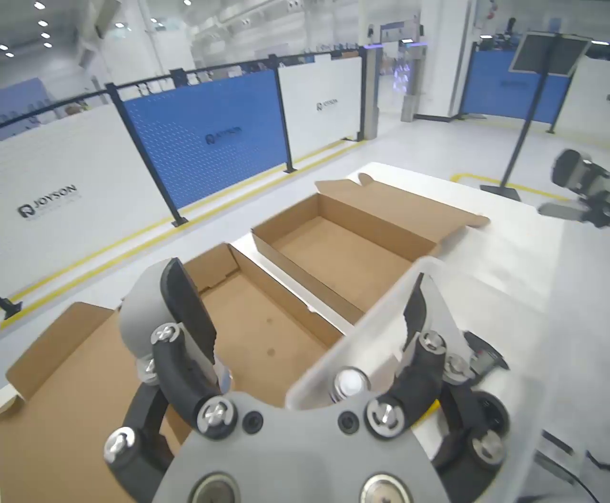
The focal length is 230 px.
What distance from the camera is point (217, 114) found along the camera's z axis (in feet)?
6.677

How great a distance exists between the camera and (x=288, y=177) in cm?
266.4

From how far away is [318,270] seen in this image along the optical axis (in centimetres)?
48.1

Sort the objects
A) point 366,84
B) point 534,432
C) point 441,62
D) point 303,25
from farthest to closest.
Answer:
point 303,25, point 441,62, point 366,84, point 534,432

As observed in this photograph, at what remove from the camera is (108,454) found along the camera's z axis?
0.199ft

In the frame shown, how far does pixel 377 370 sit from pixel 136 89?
244.8 cm

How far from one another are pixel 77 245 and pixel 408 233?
242.2 centimetres

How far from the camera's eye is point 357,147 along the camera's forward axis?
312.4 cm

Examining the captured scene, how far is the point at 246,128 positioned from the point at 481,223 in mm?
2376

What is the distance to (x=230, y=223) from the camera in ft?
6.869

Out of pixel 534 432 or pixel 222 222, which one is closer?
pixel 534 432

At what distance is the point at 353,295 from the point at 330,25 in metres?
5.126

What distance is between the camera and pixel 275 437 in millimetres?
56

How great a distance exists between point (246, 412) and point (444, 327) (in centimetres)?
7.9

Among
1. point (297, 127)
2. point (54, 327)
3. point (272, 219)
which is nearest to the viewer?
point (54, 327)

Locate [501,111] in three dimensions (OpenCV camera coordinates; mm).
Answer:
(3182, -2370, 3333)

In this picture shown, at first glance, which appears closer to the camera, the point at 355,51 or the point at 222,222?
the point at 222,222

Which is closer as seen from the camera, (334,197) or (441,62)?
(334,197)

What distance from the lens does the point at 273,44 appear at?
3078 millimetres

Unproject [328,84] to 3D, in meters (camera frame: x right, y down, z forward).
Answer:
(0.333, -2.129, 2.668)

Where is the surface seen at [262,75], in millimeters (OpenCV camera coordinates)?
(-365, -1803, 2133)

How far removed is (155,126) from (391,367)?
7.585 ft

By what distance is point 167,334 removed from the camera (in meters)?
0.084
